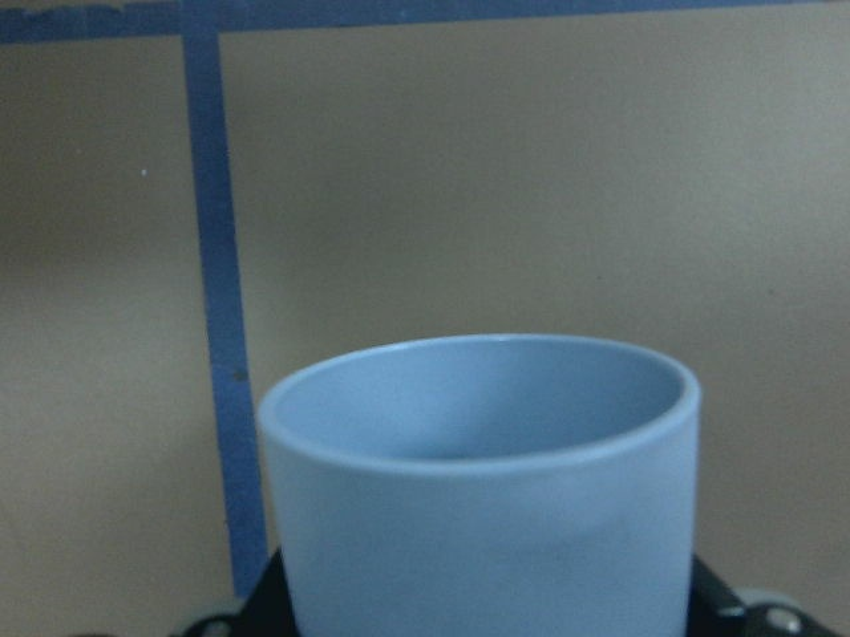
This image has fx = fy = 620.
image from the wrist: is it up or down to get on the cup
up
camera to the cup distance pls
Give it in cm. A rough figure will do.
10 cm
